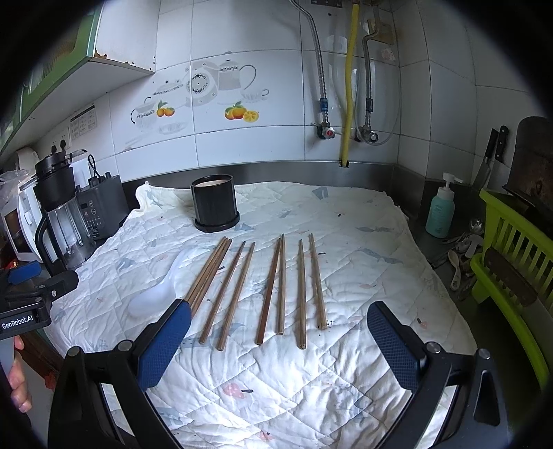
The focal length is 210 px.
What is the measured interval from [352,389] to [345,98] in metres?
0.696

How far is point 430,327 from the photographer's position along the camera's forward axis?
221 mm

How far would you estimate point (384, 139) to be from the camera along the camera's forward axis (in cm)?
58.1

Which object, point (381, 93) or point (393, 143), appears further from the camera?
point (393, 143)

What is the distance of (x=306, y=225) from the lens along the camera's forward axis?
488 millimetres

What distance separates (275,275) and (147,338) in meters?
0.278

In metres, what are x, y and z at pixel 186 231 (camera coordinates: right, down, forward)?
(-0.223, -0.016, 0.482)

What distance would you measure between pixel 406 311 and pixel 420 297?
0.146ft

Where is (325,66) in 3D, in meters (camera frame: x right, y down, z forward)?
(0.141, -0.513, 0.467)

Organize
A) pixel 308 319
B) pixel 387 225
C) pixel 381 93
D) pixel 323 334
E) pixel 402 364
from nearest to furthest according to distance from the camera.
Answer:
pixel 402 364
pixel 323 334
pixel 308 319
pixel 387 225
pixel 381 93

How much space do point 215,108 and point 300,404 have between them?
2.302 feet

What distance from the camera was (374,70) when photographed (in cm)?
44.6

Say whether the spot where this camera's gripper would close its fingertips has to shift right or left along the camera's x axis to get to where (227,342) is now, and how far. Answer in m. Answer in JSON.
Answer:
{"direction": "left", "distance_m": 0.063}

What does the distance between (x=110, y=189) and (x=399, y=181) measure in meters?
0.914

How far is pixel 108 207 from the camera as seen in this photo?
469 mm

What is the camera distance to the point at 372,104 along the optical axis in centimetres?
48.2

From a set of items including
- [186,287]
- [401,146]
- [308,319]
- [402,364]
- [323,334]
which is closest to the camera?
[402,364]

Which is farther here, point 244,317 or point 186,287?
point 186,287

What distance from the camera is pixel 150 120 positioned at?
51.8 centimetres

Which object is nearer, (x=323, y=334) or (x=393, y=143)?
(x=323, y=334)

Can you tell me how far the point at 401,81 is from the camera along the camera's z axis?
463mm

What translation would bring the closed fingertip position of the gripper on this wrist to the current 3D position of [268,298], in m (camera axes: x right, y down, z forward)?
(-0.014, 0.049, 0.165)

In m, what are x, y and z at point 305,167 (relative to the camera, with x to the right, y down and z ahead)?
(0.081, -0.214, 0.608)

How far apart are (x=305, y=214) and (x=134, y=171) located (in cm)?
60.5

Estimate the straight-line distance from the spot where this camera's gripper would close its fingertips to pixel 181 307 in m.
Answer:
0.060

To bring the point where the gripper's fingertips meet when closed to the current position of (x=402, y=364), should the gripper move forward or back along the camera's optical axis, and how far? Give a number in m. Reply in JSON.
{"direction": "back", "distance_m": 0.067}

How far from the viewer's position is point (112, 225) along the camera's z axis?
1.603 feet
